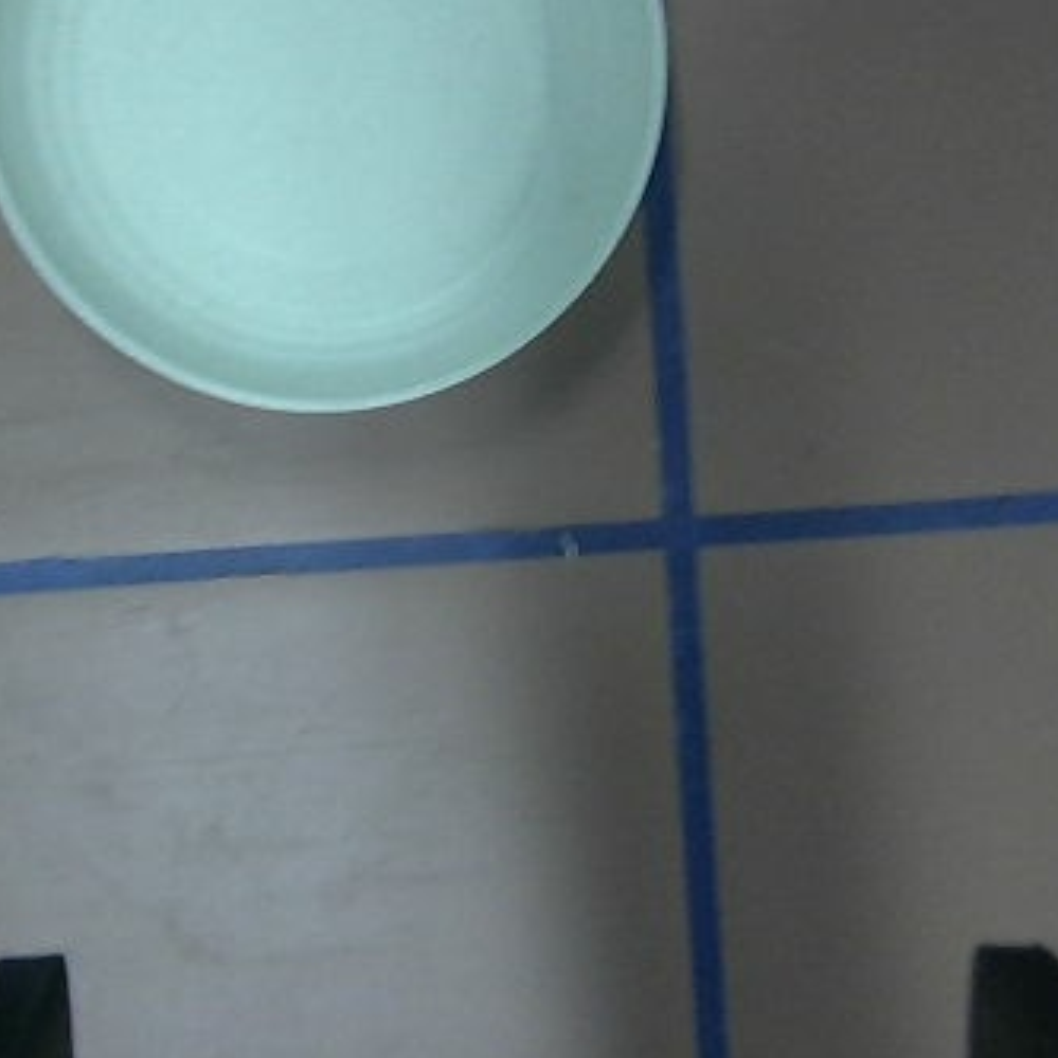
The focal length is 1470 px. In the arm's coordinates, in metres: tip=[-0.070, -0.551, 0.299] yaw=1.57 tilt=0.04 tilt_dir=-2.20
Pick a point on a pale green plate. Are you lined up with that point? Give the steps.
Pale green plate: at (312, 39)
Where the gripper would land: (471, 565)
Gap right in the image ~ -0.046 m
Gap up in the image ~ 0.162 m
Image right, in the arm's axes = (cos(yaw), sin(yaw)) = (cos(1.57), sin(1.57)) = (0.001, 1.000)
Image up, in the arm's axes = (-sin(yaw), cos(yaw)) = (-1.000, 0.001)
Move = gap right * image right + gap up * image up = -0.046 * (0.001, 1.000) + 0.162 * (-1.000, 0.001) = (-0.162, -0.046) m
Target = tip + move = (-0.070, -0.551) + (-0.162, -0.046) = (-0.232, -0.597) m
Distance to move = sqrt((-0.162)**2 + (-0.046)**2) = 0.168 m
Lined up (within 0.02 m)? 0.168 >= 0.02, so no
